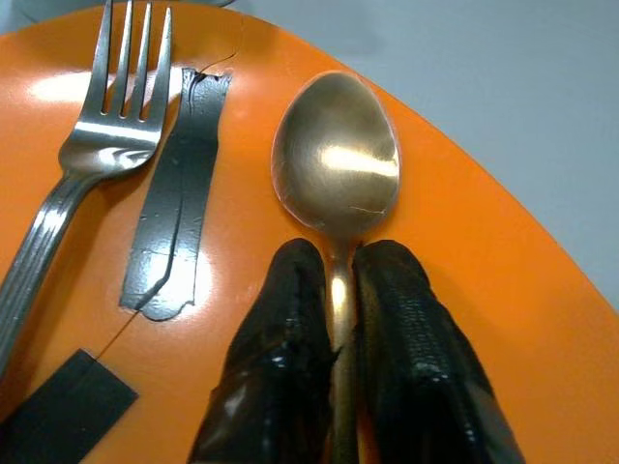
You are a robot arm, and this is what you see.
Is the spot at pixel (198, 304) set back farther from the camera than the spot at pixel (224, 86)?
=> no
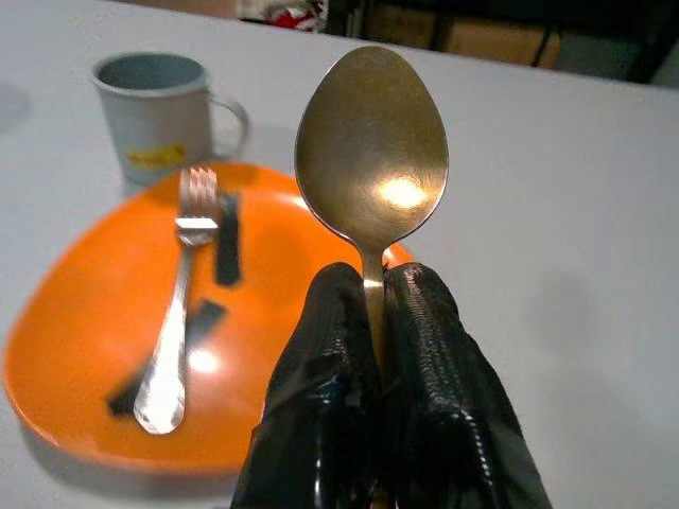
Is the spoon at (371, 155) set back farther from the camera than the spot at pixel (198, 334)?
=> no
